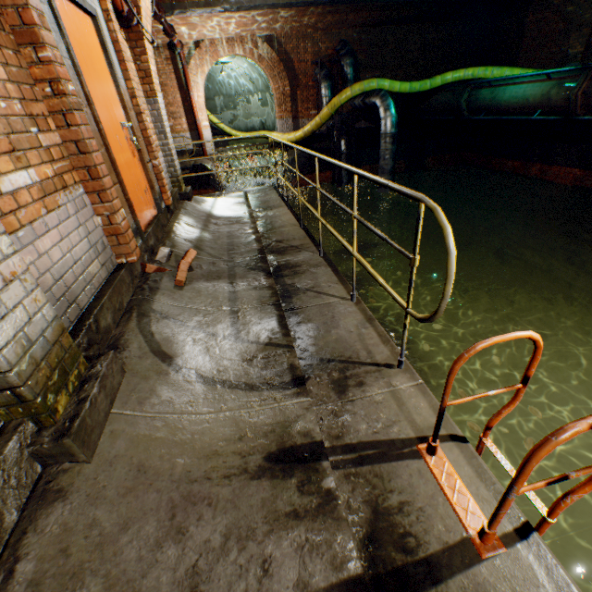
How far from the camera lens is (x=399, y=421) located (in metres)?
1.94

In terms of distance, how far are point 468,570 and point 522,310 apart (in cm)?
1182

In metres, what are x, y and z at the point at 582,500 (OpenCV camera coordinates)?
(5.60, 4.00, 5.79)

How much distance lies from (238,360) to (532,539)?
6.36 ft

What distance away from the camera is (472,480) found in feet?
5.26

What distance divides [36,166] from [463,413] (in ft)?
30.5

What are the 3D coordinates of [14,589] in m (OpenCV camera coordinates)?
(-0.99, 1.03, 1.04)

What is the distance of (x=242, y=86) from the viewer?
20.0 meters

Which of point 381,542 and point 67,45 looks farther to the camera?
point 67,45

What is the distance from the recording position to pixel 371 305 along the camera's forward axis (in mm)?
12234

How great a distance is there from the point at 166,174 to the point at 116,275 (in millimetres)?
3658

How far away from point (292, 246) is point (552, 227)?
442 inches

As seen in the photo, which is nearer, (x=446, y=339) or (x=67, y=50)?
(x=67, y=50)

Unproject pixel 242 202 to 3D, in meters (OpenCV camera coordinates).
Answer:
(-1.21, -2.14, 6.75)

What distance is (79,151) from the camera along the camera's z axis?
2.33 metres

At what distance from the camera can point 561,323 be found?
966cm

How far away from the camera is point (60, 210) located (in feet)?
6.86

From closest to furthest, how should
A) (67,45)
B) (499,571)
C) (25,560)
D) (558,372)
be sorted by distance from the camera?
(25,560) → (499,571) → (67,45) → (558,372)

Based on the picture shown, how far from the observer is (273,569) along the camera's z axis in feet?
4.16

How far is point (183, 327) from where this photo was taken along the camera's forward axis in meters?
2.59

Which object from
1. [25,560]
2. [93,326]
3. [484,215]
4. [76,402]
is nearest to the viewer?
[25,560]

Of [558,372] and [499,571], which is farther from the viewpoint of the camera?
[558,372]

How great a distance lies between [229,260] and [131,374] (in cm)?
226
